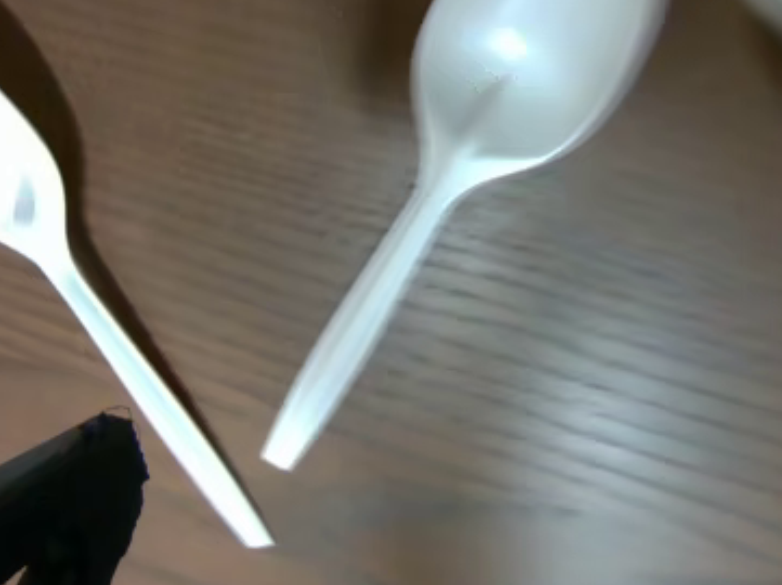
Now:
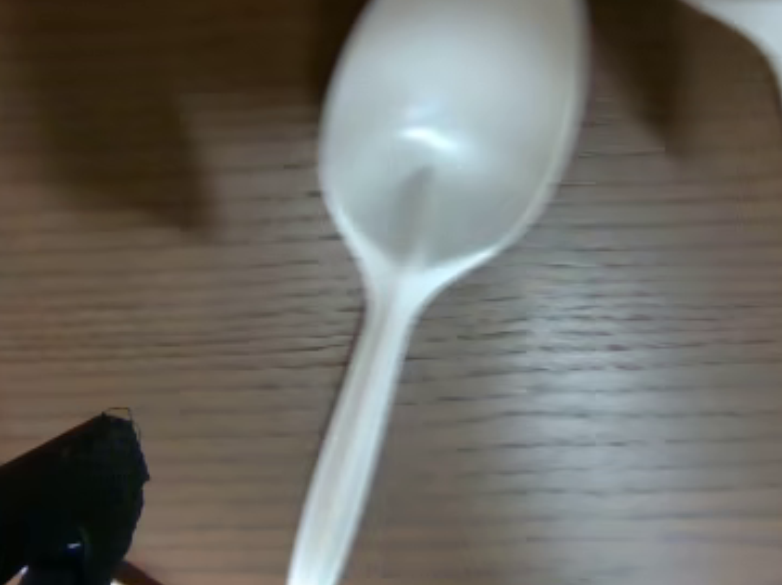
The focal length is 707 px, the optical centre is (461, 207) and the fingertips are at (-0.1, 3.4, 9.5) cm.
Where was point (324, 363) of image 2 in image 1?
[369, 227]
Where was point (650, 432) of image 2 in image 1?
[632, 386]
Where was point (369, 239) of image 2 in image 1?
[434, 118]
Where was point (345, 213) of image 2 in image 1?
[423, 92]
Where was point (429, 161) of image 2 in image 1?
[510, 67]
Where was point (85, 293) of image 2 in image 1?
[203, 106]
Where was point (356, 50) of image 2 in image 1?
out of view
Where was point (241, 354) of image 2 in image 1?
[307, 197]
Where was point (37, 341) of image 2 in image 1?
[152, 134]
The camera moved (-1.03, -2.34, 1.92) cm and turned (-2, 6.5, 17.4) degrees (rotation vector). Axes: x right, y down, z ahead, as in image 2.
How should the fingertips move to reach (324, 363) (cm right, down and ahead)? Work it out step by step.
Match in image 1: (369, 227)
Lens distortion: small
With the camera's turn undone = (369, 227) rotated by (2, -6.5, -17.4) degrees = (294, 242)
Parallax in y = 242 - 363 = -121 px
Pixels from centre = 242 - 207 = 35 px
Depth = (focal length * move down - pixels from centre * move ahead) / parallax = (707 * (-2.34) - 35 * 1.92) / (-121) = (-1654.38 - 67.2) / (-121) = -1721.58 / (-121) = 14.2 cm
Right of the camera = (x - centre x) * depth / focal length = (324 - 461) * 14.2 / 707 = -2.8 cm
Down from the camera = (y - centre y) * depth / focal length = (363 - 207) * 14.2 / 707 = 3.1 cm
From the fingertips = (right, down, depth) - fingertips = (-2.8, 3.1, 14.2) - (-0.1, 3.4, 9.5) = (-2.7, -0.3, 4.7) cm
Would the fingertips close on that exact spot? no
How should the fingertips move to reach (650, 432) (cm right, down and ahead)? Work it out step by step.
Match in image 1: (632, 386)
Lens distortion: small
With the camera's turn undone = (632, 386) rotated by (2, -6.5, -17.4) degrees = (590, 311)
Parallax in y = 311 - 432 = -121 px
Pixels from centre = 311 - 207 = 104 px
Depth = (focal length * move down - pixels from centre * move ahead) / parallax = (707 * (-2.34) - 104 * 1.92) / (-121) = (-1654.38 - 199.68) / (-121) = -1854.06 / (-121) = 15.3 cm
Right of the camera = (x - centre x) * depth / focal length = (650 - 461) * 15.3 / 707 = 4.1 cm
Down from the camera = (y - centre y) * depth / focal length = (432 - 207) * 15.3 / 707 = 4.9 cm
From the fingertips = (right, down, depth) - fingertips = (4.1, 4.9, 15.3) - (-0.1, 3.4, 9.5) = (4.2, 1.5, 5.8) cm
Would the fingertips close on that exact spot? no
